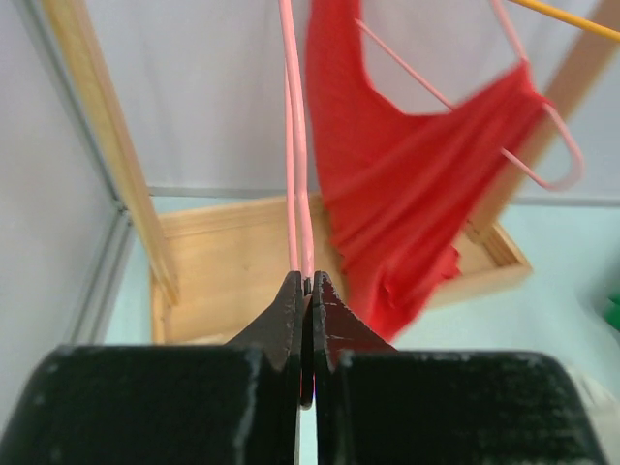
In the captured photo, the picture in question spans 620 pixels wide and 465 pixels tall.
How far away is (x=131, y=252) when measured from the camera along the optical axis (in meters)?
0.613

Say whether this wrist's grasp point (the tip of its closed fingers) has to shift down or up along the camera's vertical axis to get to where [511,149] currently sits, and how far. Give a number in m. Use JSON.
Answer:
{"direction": "up", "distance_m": 0.085}

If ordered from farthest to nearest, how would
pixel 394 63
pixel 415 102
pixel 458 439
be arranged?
pixel 415 102
pixel 394 63
pixel 458 439

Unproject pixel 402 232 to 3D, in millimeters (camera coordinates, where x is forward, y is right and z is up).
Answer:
(413, 97, 4)

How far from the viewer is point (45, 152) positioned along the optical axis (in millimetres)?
499

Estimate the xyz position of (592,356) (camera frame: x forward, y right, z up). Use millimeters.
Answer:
(564, 420, -183)

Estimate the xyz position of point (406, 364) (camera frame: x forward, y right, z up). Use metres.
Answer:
(0.034, 0.008, -0.011)

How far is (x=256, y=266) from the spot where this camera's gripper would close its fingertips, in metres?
0.465

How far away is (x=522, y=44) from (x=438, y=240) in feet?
1.196

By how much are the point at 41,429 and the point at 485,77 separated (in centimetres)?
67.3

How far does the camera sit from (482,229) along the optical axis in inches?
25.84

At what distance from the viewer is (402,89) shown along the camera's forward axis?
588mm

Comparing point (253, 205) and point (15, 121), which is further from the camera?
point (253, 205)

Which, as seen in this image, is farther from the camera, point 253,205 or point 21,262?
point 253,205

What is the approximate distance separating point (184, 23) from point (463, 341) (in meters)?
0.591

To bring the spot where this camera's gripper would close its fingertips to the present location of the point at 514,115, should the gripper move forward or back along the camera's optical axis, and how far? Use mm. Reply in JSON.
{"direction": "forward", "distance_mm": 126}

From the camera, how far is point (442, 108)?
620mm

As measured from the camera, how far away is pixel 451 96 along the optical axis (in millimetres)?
604

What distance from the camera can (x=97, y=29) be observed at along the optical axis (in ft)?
1.613

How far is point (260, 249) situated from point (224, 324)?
0.460 feet

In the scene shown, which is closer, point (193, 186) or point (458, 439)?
point (458, 439)

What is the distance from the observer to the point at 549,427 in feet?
0.099

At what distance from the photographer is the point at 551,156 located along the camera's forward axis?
70.5cm

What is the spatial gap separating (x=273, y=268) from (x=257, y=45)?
0.328 metres

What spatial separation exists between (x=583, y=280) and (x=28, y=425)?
2.625ft

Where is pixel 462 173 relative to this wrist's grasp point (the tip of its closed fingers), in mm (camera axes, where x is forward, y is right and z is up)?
(179, 132, 71)

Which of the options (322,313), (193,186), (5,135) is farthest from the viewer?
(193,186)
